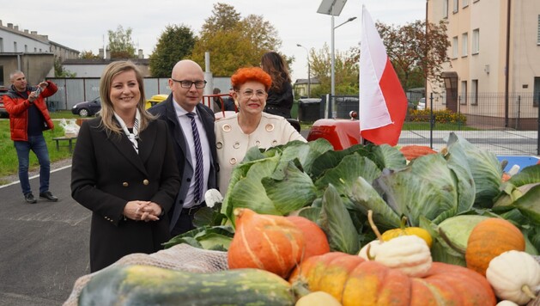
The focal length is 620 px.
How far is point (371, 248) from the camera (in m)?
1.86
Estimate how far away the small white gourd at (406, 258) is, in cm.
178.1
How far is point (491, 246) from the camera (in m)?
1.92
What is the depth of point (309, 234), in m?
2.01
